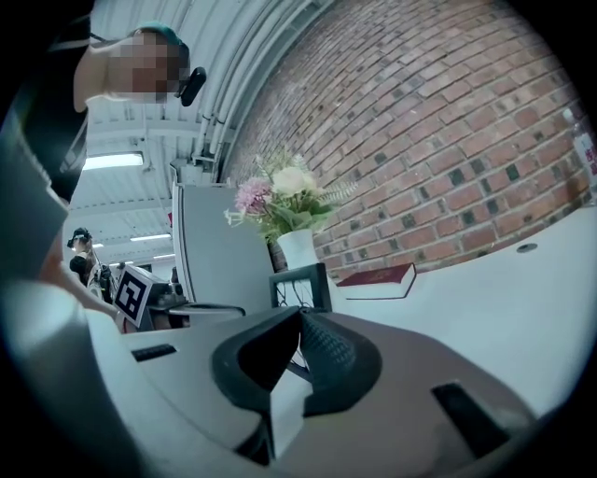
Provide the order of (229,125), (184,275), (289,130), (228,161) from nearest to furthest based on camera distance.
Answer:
1. (184,275)
2. (289,130)
3. (229,125)
4. (228,161)

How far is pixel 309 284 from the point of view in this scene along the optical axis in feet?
0.52

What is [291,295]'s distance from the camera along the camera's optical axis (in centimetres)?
18.5

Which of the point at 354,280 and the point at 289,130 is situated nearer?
the point at 354,280

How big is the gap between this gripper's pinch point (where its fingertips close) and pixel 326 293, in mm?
53

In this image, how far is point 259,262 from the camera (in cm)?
86.2

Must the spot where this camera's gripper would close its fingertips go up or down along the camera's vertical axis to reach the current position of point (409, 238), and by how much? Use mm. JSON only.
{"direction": "up", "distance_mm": 39}

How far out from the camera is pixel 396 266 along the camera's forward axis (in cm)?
39.7

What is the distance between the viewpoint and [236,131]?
150.5cm

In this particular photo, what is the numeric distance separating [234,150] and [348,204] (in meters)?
1.72

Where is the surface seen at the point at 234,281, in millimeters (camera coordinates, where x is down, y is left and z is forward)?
(266, 353, 727)

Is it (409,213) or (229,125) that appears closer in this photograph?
(409,213)

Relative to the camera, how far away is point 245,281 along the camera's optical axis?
2.518 ft

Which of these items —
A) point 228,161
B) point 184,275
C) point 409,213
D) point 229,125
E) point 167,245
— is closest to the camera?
point 409,213

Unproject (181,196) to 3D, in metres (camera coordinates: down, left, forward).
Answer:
(-0.220, 0.681, 0.671)

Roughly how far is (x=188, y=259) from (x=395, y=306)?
2.817ft

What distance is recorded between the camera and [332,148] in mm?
555

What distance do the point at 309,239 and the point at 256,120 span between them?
1.41 meters

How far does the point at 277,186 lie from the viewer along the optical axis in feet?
0.56

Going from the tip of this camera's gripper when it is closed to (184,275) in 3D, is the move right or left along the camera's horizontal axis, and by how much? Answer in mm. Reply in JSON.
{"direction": "left", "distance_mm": 562}

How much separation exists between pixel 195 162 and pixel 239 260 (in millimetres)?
1859

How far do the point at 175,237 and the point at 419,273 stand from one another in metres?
1.06

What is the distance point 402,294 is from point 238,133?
2.05 meters

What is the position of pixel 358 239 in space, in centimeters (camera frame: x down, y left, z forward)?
(2.1, -23.8, 52.0)

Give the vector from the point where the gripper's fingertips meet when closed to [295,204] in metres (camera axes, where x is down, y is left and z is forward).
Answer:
(-0.090, -0.004, 0.069)

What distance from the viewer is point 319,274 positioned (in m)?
0.15

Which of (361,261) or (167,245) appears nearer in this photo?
(361,261)
